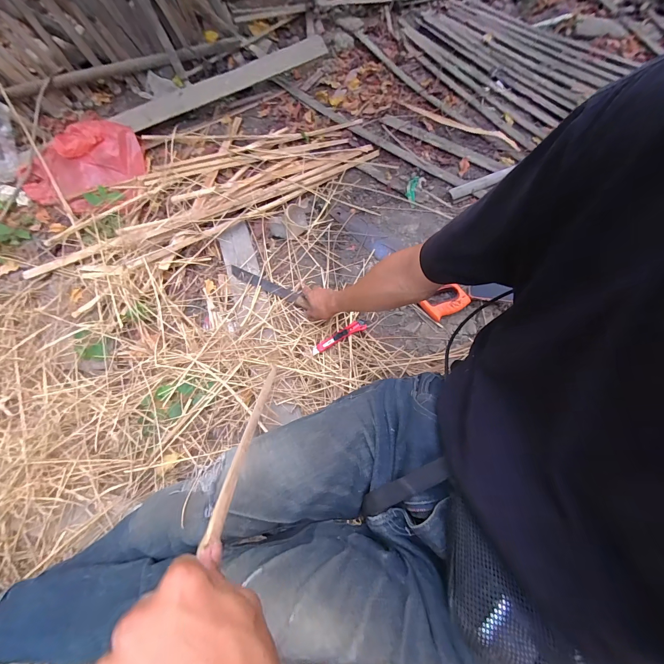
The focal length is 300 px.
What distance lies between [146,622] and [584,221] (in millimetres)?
390

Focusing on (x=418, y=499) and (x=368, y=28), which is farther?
(x=368, y=28)

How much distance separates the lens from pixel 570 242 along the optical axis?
25.2cm

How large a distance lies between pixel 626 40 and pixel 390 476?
181.4 centimetres

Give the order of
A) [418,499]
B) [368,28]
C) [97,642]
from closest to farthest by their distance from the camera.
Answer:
1. [418,499]
2. [97,642]
3. [368,28]

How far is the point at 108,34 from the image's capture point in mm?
1021

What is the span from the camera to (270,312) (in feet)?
2.739

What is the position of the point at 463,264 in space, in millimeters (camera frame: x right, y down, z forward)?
(159, -81, 361)

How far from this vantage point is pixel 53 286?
883 mm

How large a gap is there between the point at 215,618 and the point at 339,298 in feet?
1.767

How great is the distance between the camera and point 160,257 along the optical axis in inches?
34.00

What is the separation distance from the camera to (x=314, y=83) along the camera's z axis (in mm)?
1199

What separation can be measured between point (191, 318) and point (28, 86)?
102.5cm

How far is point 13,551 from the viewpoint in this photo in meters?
0.639

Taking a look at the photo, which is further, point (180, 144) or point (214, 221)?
point (180, 144)

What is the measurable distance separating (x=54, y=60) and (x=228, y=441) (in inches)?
54.29

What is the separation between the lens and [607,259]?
0.748 feet

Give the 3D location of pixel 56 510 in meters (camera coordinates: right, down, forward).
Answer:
(-0.584, 0.380, 0.657)

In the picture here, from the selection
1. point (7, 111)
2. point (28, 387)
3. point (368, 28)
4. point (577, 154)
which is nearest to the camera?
point (577, 154)

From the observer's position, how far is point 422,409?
0.406m

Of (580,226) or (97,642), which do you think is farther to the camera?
(97,642)

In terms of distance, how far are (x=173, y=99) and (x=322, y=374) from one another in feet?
3.678

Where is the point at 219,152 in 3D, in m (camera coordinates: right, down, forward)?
(-0.377, -0.607, 1.049)
